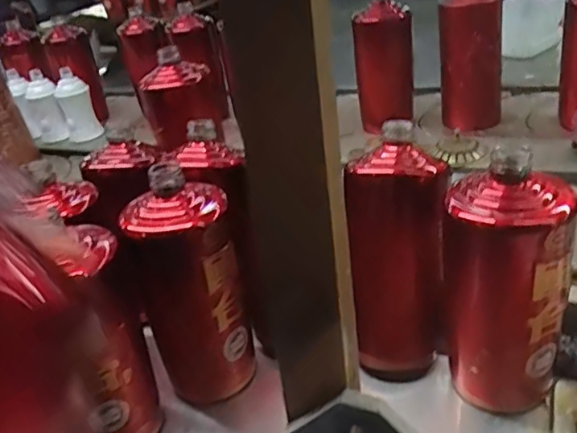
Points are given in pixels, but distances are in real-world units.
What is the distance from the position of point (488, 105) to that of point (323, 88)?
591 mm

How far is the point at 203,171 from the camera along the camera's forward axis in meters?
0.510

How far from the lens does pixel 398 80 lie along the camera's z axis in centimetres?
79.2

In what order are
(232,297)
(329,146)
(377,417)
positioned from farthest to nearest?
(232,297) → (377,417) → (329,146)

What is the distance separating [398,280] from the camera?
1.528 feet

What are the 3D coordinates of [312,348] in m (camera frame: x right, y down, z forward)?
(0.012, 0.068, 0.294)

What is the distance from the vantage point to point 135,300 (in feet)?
1.614

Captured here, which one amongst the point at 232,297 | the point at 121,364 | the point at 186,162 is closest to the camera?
the point at 121,364

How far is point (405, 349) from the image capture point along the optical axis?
1.537ft

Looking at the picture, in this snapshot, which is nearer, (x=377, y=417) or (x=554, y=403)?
(x=377, y=417)

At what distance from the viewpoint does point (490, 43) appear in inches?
27.64

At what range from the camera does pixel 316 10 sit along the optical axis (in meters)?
0.216

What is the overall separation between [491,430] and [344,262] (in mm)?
235

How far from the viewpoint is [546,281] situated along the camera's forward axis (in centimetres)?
36.4

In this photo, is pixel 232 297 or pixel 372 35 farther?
pixel 372 35

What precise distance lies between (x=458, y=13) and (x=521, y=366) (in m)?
0.437

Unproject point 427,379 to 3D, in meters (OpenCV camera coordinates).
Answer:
(0.117, 0.137, 0.480)

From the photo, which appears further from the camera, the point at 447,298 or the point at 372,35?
the point at 372,35

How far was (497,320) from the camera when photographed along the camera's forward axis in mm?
395

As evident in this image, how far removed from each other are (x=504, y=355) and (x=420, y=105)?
513 millimetres

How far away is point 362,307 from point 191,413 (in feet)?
0.544

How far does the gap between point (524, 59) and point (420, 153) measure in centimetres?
68.7

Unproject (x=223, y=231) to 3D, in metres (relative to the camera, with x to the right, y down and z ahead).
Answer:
(-0.048, 0.011, 0.423)
